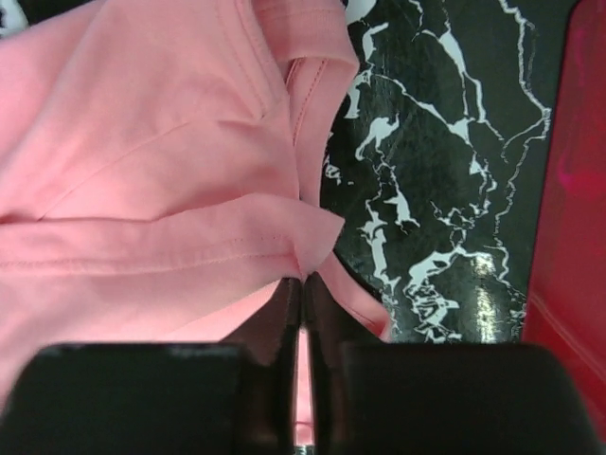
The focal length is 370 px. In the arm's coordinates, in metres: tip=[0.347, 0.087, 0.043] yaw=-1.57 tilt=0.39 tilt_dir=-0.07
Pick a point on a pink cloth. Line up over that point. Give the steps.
Pink cloth: pixel (163, 151)
Where the gripper would land: (301, 239)
Error right in the picture ≈ -0.053 m
Error up in the picture ≈ 0.048 m
Picture right, in the arm's axes = (cos(yaw), sin(yaw)) = (cos(-1.57), sin(-1.57)) = (0.001, -1.000)
Picture up, in the arm's axes = (-sin(yaw), cos(yaw)) = (1.000, 0.001)
Move = error right × picture right + error up × picture up = -0.053 × (0.001, -1.000) + 0.048 × (1.000, 0.001) = (0.048, 0.053) m
Target = tip + move = (0.347, 0.087) + (0.048, 0.053) = (0.395, 0.140) m
Length of the move = √(0.048² + 0.053²) = 0.072 m
Already lined up (within 0.02 m)? 0.072 ≥ 0.02, so no
